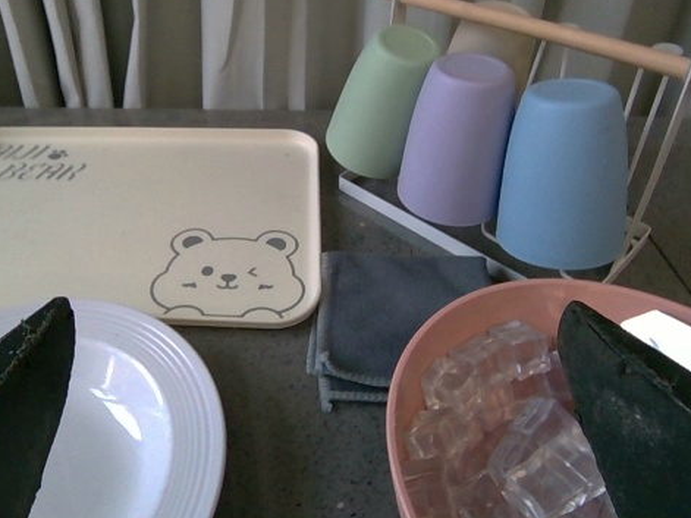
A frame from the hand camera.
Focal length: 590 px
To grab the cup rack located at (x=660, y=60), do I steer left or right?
right

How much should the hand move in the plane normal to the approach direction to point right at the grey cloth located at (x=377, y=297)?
6.7 cm to the right and 20.1 cm down

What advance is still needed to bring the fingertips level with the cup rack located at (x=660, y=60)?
approximately 27.3 cm

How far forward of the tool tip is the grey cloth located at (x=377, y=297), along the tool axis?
approximately 23.8 cm

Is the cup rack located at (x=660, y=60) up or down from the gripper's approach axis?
down

